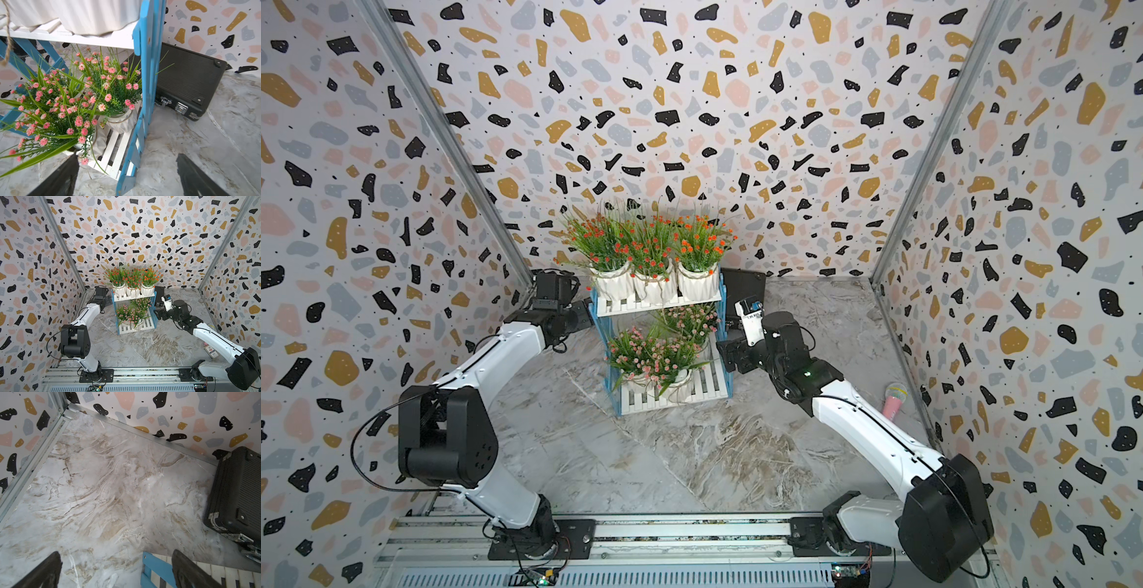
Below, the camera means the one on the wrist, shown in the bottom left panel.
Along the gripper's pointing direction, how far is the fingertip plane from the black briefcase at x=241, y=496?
Roughly 13.6 cm.

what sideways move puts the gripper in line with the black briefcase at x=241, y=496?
25.9 cm right.

